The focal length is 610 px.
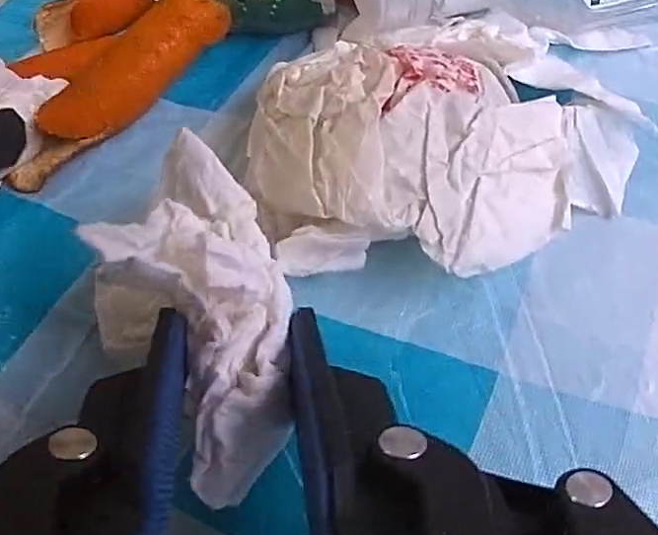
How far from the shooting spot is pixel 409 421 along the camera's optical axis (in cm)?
12.4

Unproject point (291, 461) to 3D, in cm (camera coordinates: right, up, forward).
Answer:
(-0.7, -4.0, 12.0)

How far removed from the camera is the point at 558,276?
142mm

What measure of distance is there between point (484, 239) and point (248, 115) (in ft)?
0.30

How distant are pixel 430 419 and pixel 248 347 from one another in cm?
4.3

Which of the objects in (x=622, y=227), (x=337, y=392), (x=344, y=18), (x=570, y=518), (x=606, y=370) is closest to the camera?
(x=570, y=518)

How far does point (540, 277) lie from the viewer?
0.467 ft

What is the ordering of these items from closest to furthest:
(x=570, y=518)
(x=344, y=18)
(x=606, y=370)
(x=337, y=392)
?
(x=570, y=518) → (x=337, y=392) → (x=606, y=370) → (x=344, y=18)

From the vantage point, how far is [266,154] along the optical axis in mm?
148

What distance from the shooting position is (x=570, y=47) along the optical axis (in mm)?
197

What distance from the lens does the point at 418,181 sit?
0.432ft

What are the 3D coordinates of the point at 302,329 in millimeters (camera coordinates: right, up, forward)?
(-5, -11, 110)

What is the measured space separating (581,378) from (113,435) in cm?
9.7

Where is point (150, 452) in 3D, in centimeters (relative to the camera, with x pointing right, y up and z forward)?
(-2.4, -2.6, 7.9)

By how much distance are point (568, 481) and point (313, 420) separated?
0.127 feet

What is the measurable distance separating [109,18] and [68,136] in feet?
0.23

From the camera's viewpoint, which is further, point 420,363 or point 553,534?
point 420,363

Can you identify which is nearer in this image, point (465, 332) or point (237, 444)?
point (237, 444)

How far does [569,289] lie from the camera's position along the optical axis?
139 millimetres

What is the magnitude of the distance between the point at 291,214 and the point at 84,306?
0.06m

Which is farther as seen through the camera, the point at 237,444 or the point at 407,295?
the point at 407,295

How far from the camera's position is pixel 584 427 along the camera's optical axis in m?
0.12

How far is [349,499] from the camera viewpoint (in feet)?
0.25
